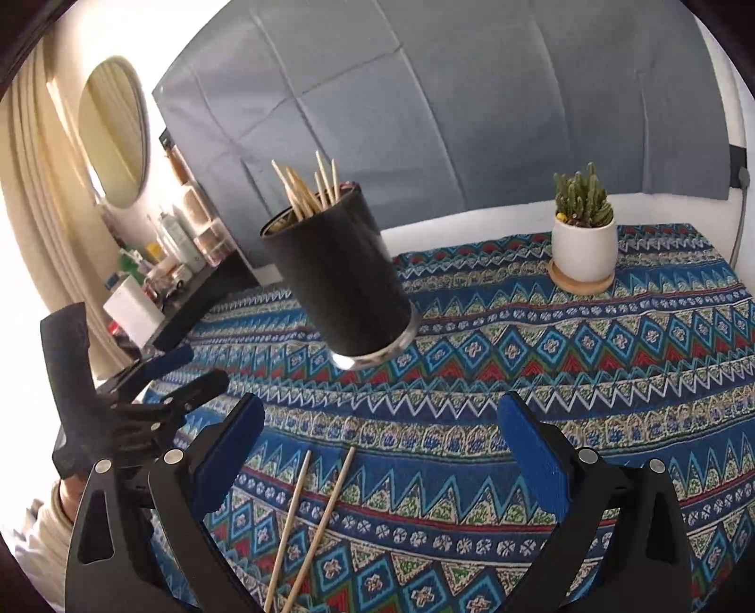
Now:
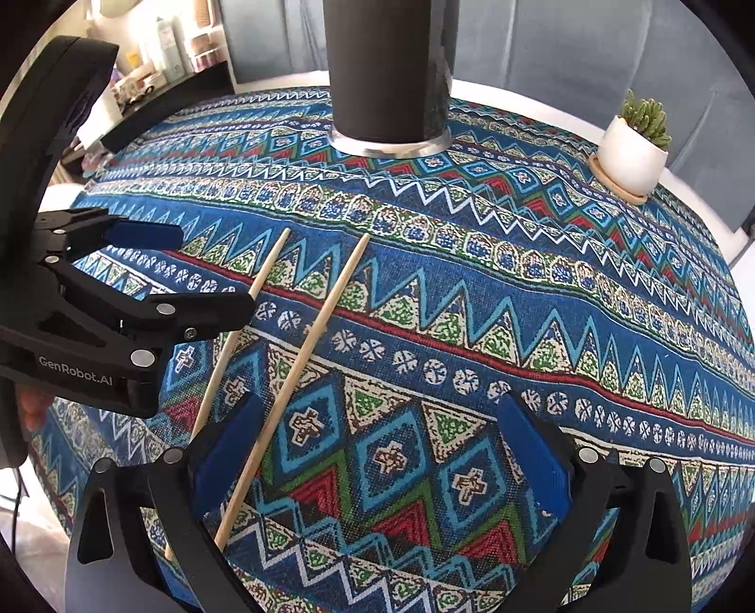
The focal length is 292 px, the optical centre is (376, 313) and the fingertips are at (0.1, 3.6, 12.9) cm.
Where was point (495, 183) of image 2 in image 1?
[447, 372]
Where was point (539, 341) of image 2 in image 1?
[475, 504]
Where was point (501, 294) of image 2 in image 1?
[448, 474]
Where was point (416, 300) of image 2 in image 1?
[389, 492]
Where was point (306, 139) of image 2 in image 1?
[311, 354]
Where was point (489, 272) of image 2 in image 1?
[439, 460]
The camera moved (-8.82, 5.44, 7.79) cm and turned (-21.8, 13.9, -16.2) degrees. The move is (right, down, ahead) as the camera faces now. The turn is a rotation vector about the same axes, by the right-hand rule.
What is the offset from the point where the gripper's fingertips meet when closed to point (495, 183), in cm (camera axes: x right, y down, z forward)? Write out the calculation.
Same point in image 1: (447, 372)
Lens distortion: too large to triangulate
Depth by eye ≈ 18.8 cm
Right of the camera ≈ 8.8 cm
Down from the camera ≈ -9.6 cm
From the fingertips = (right, down, depth) − fingertips = (8.8, -9.6, 18.8) − (0.1, 3.6, 12.9) = (8.7, -13.2, 5.9) cm
Between the fingers? no
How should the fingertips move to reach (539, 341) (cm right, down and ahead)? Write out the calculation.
Same point in image 1: (475, 504)
Lens distortion: significant, but it mostly cancels in the depth
With the camera's turn undone = (475, 504) rotated by (21.8, -13.9, 16.2) degrees = (359, 376)
Parallax in x = 359 − 539 = -180 px
Pixels from centre = 359 − 376 = -17 px
Depth = (focal length × move right − pixels from centre × move ahead) ÷ parallax = (292 × (-8.82) − (-17) × 7.79) ÷ (-180) = (-2575.44 − (-132.43)) ÷ (-180) = -2443.01 ÷ (-180) = 13.6 cm
Right of the camera ≈ 8.6 cm
Down from the camera ≈ 1.5 cm
From the fingertips = (right, down, depth) − fingertips = (8.6, 1.5, 13.6) − (0.1, 3.6, 12.9) = (8.5, -2.1, 0.7) cm
Between the fingers? no
